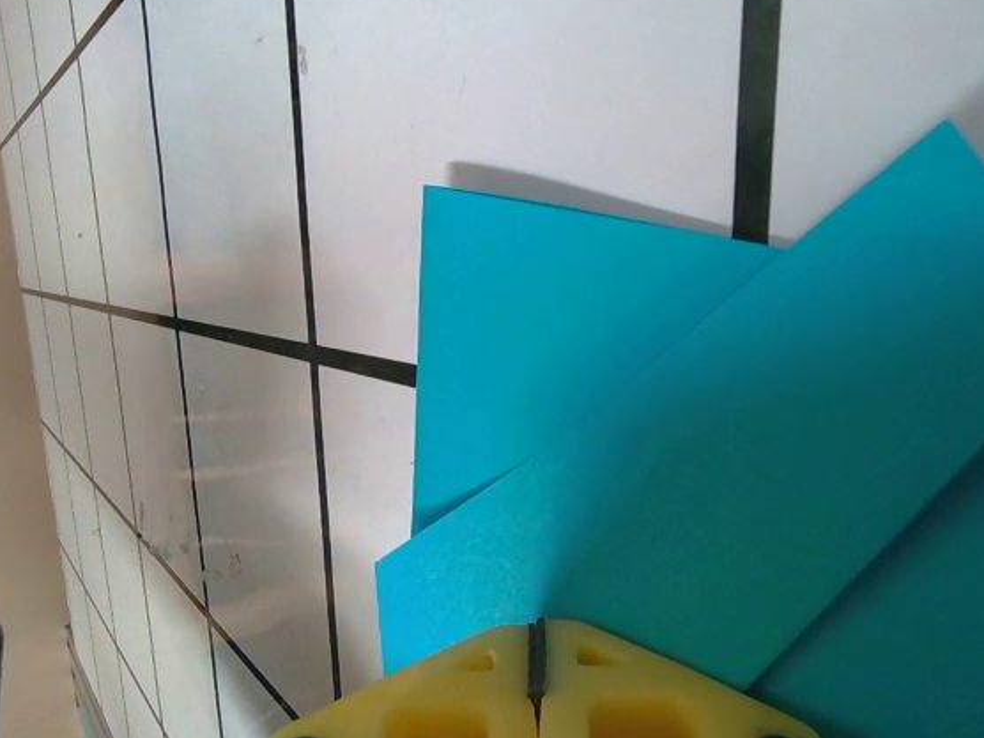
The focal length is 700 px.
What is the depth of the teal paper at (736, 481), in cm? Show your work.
Actual span: about 2.8 cm
Edges: (649, 368), (829, 600)
Span in the image = sqrt((829 - 649)^2 + (600 - 368)^2) = 294 px
Distance = focal length * actual span / span in the image = 700 * 2.8 / 294 = 6.7 cm
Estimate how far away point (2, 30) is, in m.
0.408
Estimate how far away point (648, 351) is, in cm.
7.5
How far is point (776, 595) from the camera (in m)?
0.066
